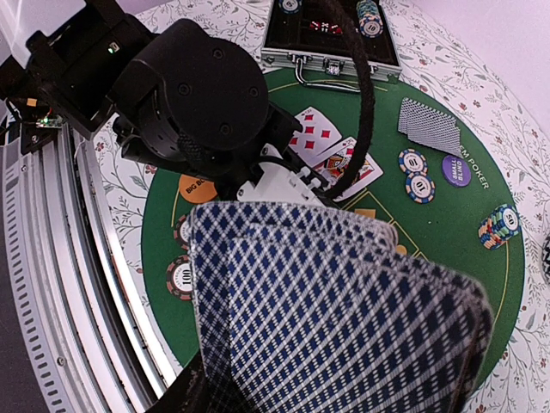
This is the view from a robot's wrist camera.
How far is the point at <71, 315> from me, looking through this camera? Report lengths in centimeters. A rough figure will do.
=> The depth is 25 cm.
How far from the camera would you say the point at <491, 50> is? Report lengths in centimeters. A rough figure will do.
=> Approximately 42 cm.
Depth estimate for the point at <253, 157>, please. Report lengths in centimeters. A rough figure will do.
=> Maybe 22 cm.
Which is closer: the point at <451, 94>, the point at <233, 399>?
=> The point at <233, 399> is closest.
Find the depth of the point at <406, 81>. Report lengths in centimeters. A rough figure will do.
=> 40 cm, roughly.
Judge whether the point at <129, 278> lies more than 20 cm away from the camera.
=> Yes
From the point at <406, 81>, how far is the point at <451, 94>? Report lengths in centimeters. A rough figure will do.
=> The distance is about 8 cm.
